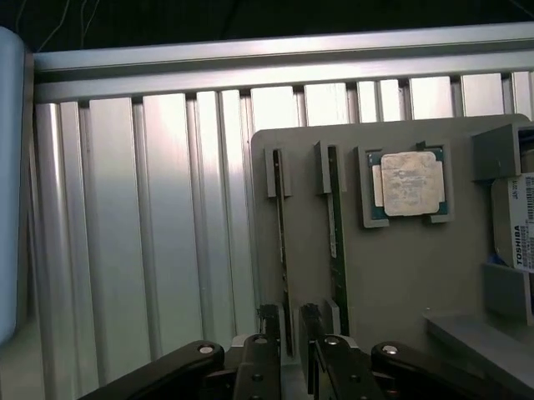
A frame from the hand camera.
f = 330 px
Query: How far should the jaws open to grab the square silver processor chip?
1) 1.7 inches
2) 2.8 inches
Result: 1
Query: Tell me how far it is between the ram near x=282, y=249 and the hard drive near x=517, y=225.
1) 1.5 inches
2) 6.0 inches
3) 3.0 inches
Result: 2
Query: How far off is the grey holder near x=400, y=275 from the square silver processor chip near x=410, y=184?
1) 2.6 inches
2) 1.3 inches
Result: 1
